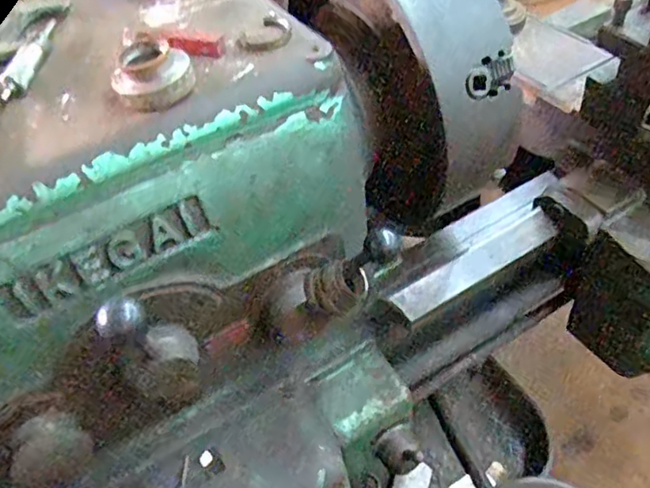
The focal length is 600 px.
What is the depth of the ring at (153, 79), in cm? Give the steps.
Edges: (111, 76), (195, 76)
Actual span: about 6.1 cm
Apparent span = 195 - 111 = 84 px
Depth = focal length * actual span / apparent span = 600 * 6.1 / 84 = 43.6 cm
